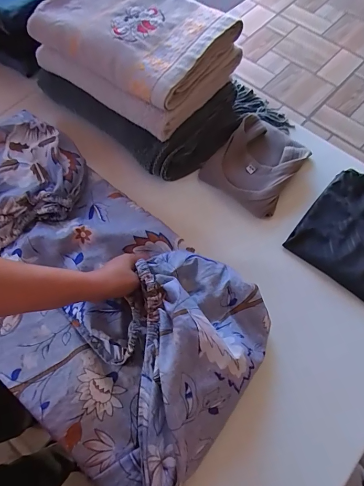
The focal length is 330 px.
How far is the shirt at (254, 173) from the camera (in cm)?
63.5
